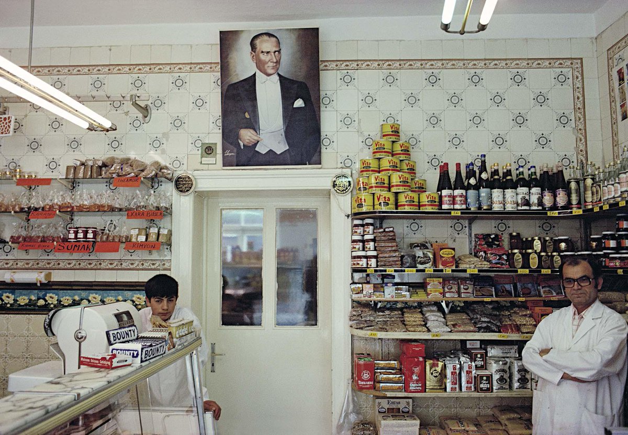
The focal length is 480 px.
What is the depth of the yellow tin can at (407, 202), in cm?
363.7
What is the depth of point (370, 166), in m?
3.795
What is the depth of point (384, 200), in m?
3.641
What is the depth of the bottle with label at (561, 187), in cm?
360.7
